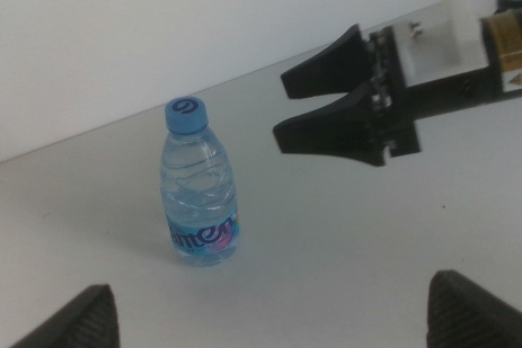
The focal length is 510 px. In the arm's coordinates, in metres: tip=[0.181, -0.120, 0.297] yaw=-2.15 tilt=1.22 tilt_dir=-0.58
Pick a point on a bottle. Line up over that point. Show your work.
Bottle: pixel (202, 184)
Where the gripper would land: below the image
Offset right in the image ≈ -0.053 m
Offset up in the image ≈ 0.241 m
Image right, in the arm's axes = (cos(yaw), sin(yaw)) = (cos(-2.15), sin(-2.15)) = (-0.547, -0.837)
Image up, in the arm's axes = (-sin(yaw), cos(yaw)) = (0.837, -0.547)
Move = offset right × image right + offset up × image up = -0.053 × (-0.547, -0.837) + 0.241 × (0.837, -0.547) = (0.231, -0.087) m
New position = tip + move = (0.181, -0.120) + (0.231, -0.087) = (0.412, -0.207) m
Length of the move = √(0.231² + (-0.087)²) = 0.247 m
Lined up already (within 0.02 m)? 0.247 ≥ 0.02, so no
